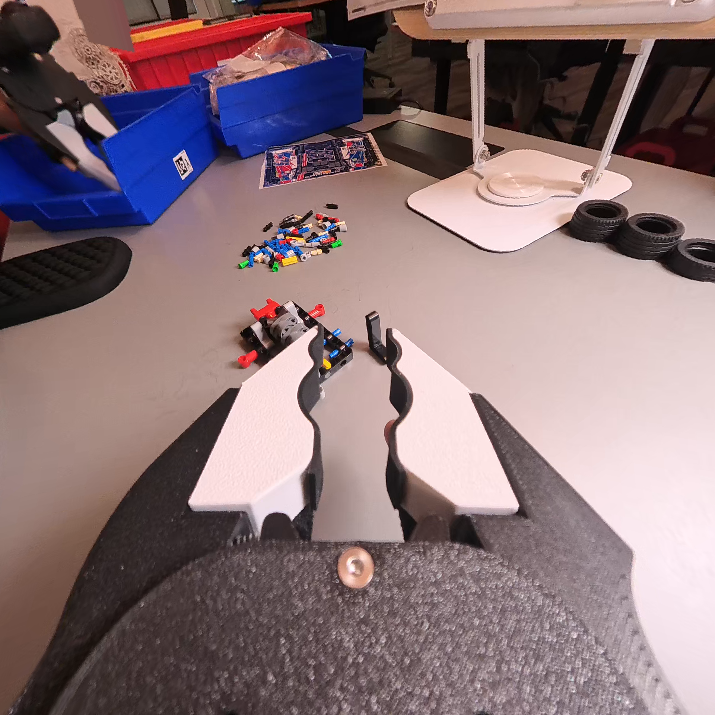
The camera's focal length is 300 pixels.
How far does the point at (670, 310) lie from the point of view of this shot? Report lengths in metres. Just the number.

0.236

depth of the point at (677, 524)
Report lengths in metres. Just the number.

0.154

What's farther from the viewpoint: the point at (553, 234) or the point at (282, 106)?

point at (282, 106)

